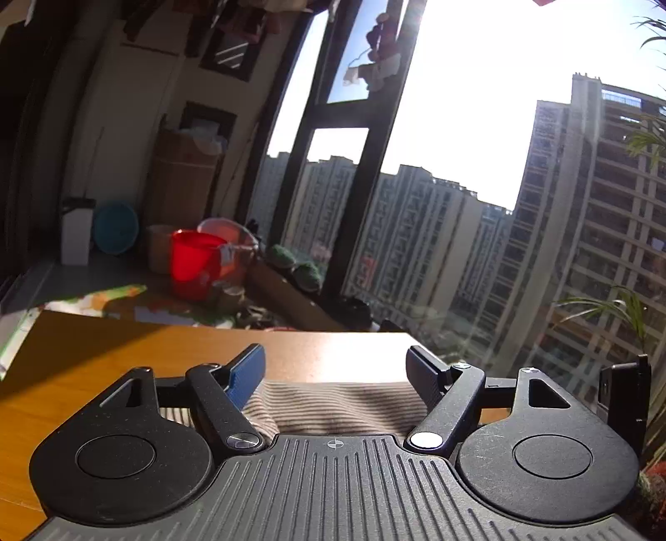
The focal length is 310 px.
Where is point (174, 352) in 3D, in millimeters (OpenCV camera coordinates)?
(-178, 87, 311)

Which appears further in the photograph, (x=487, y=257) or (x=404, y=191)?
(x=404, y=191)

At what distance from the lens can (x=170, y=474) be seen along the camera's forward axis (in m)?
0.046

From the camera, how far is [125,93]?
1.557 meters

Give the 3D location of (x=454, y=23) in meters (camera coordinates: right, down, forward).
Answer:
(0.600, -1.235, 1.060)

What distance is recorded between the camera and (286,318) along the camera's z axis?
1623 mm

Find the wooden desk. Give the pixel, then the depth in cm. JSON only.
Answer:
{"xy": [83, 366], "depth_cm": 22.3}

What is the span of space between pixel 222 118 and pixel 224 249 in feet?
4.221

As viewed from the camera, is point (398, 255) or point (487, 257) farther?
point (398, 255)

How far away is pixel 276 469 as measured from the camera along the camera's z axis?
0.048 m

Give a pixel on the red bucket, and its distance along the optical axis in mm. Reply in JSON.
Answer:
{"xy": [194, 262], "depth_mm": 1505}

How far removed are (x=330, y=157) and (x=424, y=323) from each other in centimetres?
108.2

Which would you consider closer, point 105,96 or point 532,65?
point 532,65

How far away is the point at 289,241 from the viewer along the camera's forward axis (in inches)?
78.38

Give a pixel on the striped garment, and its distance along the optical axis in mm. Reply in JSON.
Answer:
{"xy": [333, 406], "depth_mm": 228}

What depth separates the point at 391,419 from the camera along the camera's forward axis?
0.240 m

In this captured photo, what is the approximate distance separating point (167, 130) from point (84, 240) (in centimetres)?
92.0

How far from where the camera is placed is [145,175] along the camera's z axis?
6.177 ft

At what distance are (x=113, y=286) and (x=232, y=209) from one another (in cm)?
128.7

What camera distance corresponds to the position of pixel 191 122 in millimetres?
2010
